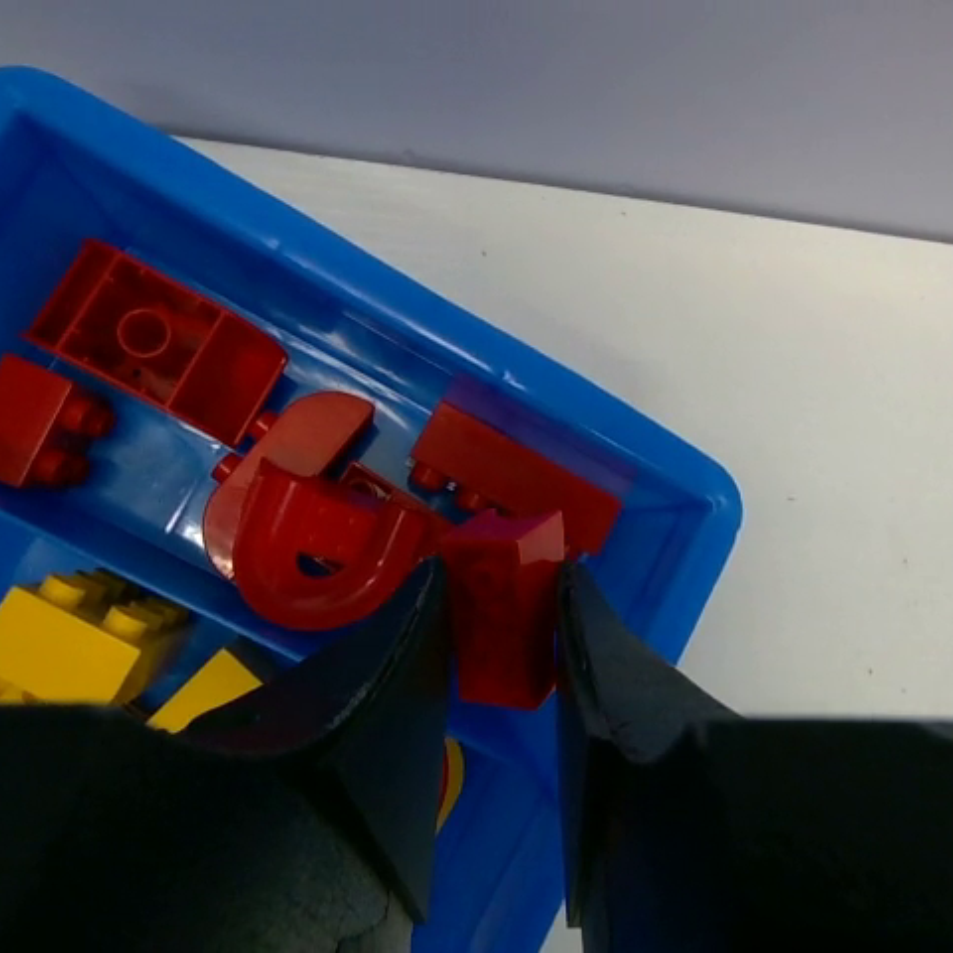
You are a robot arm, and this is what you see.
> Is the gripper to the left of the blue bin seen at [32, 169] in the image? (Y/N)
N.
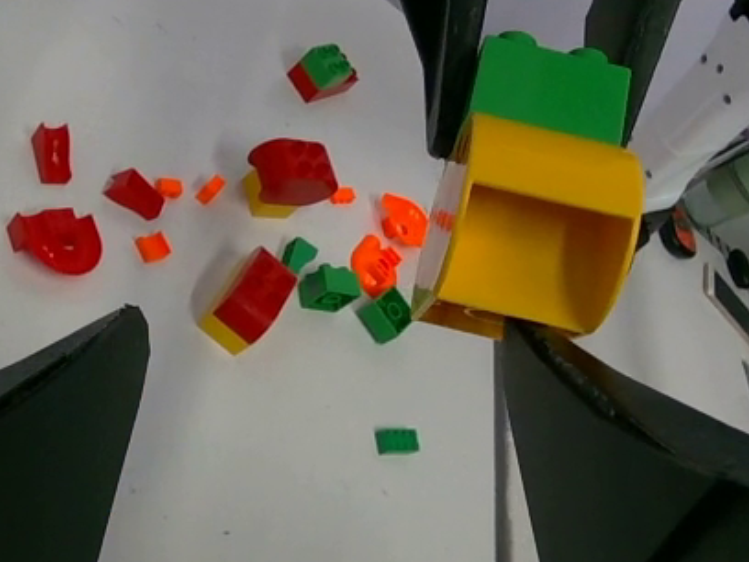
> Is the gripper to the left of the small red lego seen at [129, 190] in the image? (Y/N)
N.
